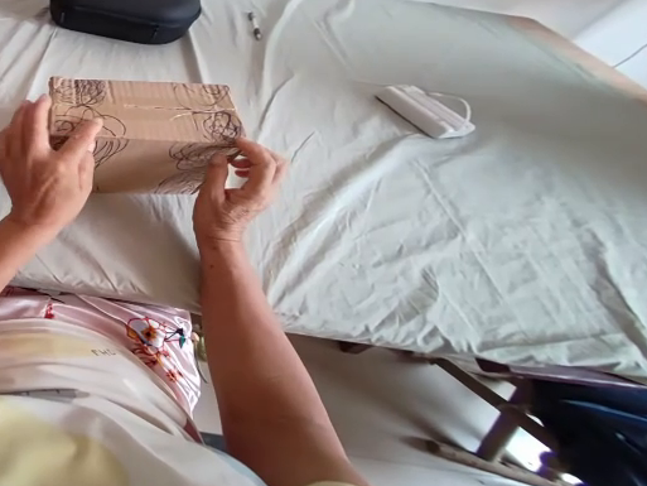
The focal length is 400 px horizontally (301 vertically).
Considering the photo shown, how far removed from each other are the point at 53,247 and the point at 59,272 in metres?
0.04

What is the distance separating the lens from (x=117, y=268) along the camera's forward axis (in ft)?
1.34

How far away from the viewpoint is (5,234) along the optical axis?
0.912 feet

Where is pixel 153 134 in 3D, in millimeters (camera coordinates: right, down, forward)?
(-128, -127, 361)

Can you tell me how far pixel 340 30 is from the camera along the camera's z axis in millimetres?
1007

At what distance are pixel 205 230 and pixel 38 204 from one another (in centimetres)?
17.9

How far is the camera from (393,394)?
1.20m

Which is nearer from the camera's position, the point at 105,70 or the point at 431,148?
the point at 105,70

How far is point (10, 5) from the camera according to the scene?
568 millimetres

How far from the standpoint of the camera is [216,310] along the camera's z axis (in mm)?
426

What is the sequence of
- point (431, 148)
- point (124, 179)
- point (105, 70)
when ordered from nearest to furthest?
point (124, 179)
point (105, 70)
point (431, 148)

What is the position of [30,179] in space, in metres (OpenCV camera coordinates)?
(-0.210, -0.058, 0.277)

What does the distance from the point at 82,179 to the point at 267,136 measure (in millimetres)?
395

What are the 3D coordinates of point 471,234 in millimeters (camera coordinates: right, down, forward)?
(169, -22, 741)

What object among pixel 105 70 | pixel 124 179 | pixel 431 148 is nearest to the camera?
pixel 124 179

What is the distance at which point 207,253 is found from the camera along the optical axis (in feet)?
1.42

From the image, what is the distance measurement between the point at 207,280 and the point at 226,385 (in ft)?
0.38

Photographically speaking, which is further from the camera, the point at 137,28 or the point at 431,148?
the point at 431,148

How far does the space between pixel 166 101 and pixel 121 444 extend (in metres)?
0.37

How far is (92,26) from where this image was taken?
58.4 centimetres

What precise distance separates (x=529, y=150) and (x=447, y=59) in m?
0.35

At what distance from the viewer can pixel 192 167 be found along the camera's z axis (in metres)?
0.44
